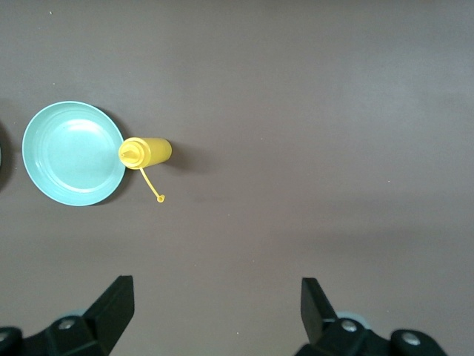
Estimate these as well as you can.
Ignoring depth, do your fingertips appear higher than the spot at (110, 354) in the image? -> yes
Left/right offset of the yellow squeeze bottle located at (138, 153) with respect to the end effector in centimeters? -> left by 13.0 centimetres
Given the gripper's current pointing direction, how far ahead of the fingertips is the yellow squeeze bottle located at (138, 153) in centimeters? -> approximately 25.8 centimetres
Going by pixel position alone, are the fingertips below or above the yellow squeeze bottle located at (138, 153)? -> below
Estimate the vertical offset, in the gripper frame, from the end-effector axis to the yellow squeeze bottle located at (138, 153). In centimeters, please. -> up by 6.7 centimetres
